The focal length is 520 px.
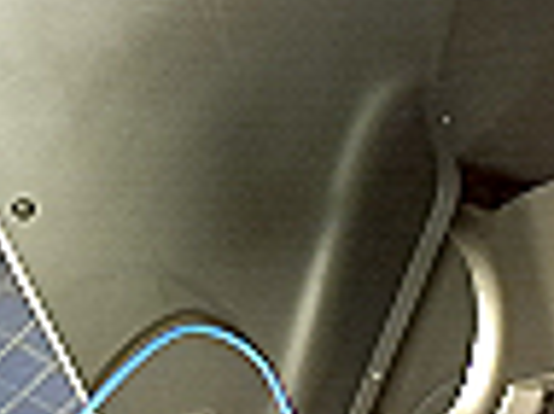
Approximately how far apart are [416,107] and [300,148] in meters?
0.059

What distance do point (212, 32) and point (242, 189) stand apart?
7.2 centimetres

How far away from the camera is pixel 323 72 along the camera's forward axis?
0.254m

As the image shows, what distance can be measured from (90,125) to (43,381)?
0.480 meters

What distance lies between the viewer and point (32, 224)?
0.231m

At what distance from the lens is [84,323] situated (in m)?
0.245

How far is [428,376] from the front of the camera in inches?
9.52

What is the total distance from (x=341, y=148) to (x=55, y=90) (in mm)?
133

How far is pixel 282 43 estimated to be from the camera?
24.7cm

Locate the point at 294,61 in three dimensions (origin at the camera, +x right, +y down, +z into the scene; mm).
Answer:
(8, -68, 250)

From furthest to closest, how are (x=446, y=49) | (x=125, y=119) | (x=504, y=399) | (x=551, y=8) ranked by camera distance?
(x=551, y=8), (x=446, y=49), (x=125, y=119), (x=504, y=399)

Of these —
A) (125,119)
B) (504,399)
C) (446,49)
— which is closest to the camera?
(504,399)

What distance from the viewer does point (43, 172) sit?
0.749 feet

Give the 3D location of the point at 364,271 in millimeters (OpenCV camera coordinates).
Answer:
(43, 32, 257)

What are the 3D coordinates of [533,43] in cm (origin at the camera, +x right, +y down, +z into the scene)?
(15.1, -9.6, 31.5)

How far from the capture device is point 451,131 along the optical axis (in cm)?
30.5

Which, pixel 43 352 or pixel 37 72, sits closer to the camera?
pixel 37 72

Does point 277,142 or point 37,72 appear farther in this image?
point 277,142

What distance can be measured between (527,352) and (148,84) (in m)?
0.191

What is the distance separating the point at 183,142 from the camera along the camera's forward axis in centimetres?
24.3

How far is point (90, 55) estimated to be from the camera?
226 mm

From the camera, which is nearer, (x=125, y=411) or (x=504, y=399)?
(x=504, y=399)

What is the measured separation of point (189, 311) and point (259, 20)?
14.2 centimetres
